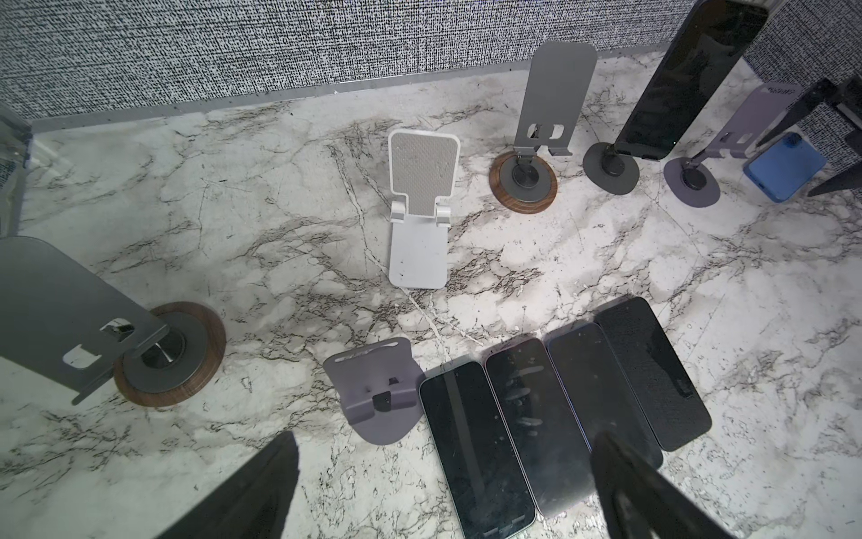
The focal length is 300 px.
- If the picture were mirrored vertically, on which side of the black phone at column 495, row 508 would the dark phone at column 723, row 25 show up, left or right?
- Right.
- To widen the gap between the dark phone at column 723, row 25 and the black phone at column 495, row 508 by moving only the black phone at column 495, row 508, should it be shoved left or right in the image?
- Left.
